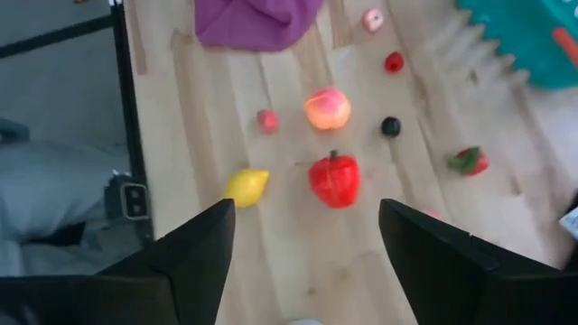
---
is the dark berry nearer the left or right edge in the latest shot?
right
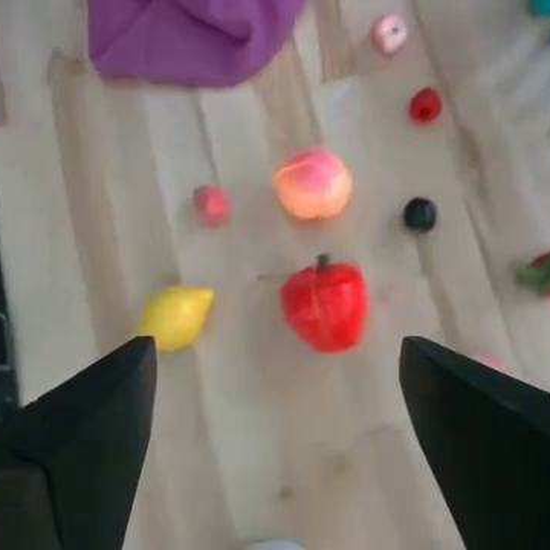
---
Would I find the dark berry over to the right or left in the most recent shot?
right
